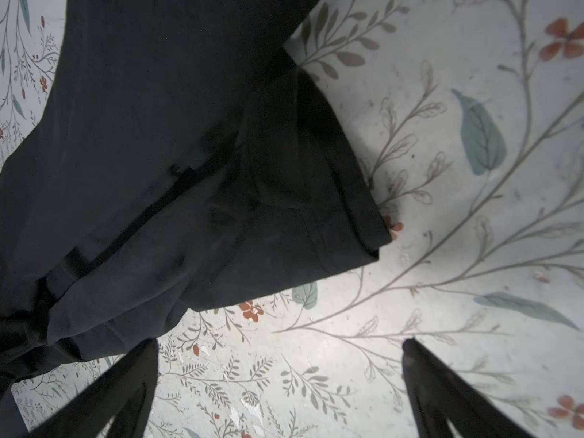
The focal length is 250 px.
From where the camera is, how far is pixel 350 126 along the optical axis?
0.123 metres

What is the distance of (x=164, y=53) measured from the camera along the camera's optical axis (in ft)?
0.377

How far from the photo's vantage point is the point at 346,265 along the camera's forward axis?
0.423 ft

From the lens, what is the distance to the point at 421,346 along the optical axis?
0.087 m

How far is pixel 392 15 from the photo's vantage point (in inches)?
4.18

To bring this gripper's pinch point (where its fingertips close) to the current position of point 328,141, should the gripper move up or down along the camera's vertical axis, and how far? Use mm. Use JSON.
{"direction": "up", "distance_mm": 84}

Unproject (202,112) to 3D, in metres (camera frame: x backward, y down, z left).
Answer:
(-0.127, -0.053, 0.048)

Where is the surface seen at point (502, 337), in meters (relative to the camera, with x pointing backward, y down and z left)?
(-0.116, 0.050, -0.094)

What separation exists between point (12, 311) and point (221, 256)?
0.345m

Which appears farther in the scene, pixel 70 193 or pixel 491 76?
pixel 70 193

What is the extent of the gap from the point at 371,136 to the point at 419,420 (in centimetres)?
10.6

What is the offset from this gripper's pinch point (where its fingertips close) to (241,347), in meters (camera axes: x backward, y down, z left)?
(-0.092, 0.043, 0.033)

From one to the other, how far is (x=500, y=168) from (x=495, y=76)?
0.033 m

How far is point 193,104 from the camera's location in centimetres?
12.5

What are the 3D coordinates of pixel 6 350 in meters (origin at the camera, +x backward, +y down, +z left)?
(-0.275, 0.145, 0.336)

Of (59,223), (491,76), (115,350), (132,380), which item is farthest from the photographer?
(115,350)

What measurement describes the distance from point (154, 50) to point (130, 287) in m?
0.150

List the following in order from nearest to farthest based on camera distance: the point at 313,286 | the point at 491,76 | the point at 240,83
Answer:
the point at 491,76 → the point at 240,83 → the point at 313,286

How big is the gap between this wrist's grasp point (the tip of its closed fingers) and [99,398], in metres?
0.056

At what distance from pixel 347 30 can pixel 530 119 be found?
0.082 m

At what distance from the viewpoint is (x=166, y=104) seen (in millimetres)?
127

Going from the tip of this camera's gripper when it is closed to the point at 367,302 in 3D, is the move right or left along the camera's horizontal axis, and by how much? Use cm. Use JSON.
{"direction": "right", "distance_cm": 4.6}

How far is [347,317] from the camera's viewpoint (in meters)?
0.146

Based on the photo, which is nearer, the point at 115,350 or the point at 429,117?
the point at 429,117

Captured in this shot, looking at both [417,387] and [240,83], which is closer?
[417,387]

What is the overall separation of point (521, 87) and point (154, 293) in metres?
0.227

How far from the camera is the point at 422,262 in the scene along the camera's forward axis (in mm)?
123
